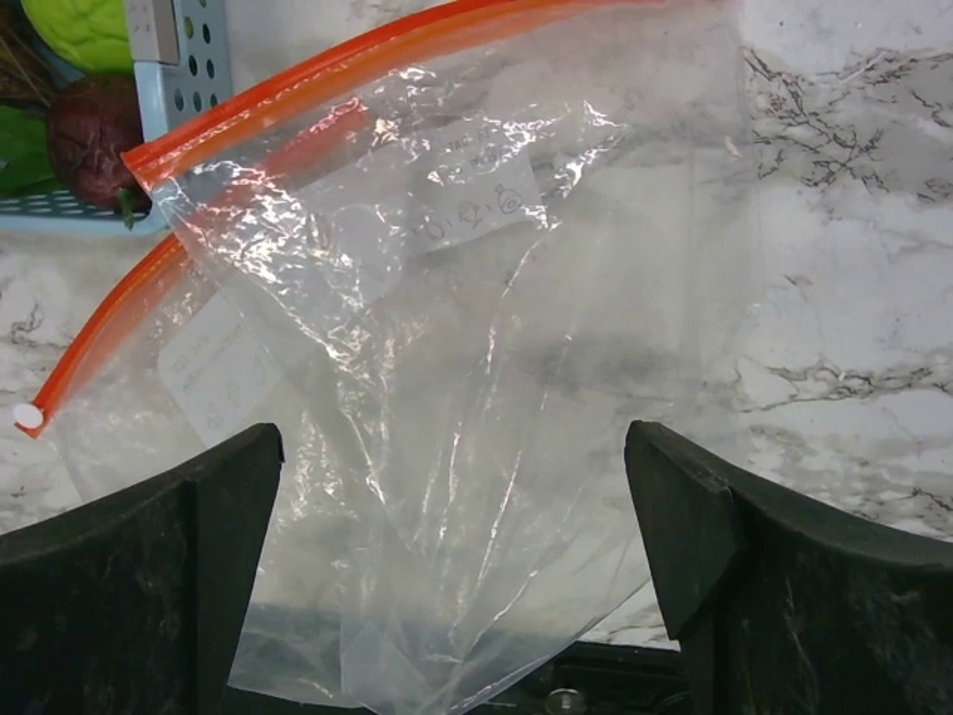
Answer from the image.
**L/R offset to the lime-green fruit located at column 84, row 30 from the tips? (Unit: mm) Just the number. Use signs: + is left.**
+149

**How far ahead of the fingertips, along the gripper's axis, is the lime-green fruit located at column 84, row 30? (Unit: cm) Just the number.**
17.1

